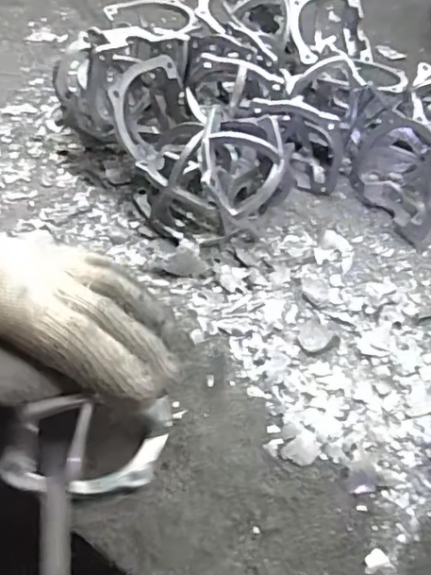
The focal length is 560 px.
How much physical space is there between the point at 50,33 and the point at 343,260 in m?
0.42

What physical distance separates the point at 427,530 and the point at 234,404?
0.13m

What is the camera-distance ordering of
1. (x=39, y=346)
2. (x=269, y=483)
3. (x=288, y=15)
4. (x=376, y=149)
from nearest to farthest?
(x=39, y=346)
(x=269, y=483)
(x=376, y=149)
(x=288, y=15)

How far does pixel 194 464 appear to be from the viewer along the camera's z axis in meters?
0.33

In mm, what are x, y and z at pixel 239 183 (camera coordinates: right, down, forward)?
(19, -79, 423)

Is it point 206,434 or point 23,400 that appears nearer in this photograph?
point 23,400

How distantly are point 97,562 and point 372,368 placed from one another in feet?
0.96

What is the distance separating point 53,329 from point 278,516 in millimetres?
157

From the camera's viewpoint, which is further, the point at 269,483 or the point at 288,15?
the point at 288,15

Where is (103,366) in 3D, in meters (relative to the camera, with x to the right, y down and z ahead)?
(-0.054, 0.039, 0.290)

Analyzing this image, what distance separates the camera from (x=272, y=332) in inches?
15.08

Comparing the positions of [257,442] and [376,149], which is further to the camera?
[376,149]

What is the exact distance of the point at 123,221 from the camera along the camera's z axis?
17.58 inches

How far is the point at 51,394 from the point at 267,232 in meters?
0.21

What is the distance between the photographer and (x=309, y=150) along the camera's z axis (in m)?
0.48

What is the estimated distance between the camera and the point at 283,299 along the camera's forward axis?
15.75 inches

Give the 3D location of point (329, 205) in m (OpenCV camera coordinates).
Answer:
(0.097, -0.069, 0.461)

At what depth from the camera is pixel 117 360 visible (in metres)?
0.29

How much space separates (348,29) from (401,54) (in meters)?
0.07

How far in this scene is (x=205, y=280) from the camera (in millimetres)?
409

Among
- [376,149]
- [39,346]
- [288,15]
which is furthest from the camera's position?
[288,15]

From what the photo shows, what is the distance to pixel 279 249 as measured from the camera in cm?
42.8

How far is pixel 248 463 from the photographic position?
1.079 feet
